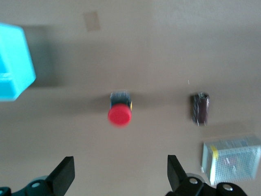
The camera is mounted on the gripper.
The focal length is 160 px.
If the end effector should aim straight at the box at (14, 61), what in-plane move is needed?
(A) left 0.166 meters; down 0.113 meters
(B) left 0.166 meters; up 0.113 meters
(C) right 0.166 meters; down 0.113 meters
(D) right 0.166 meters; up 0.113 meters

B

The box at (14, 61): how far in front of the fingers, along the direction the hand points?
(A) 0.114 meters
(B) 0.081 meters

B

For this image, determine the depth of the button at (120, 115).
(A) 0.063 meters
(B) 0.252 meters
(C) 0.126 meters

B

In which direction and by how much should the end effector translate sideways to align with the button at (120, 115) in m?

left 0.008 meters

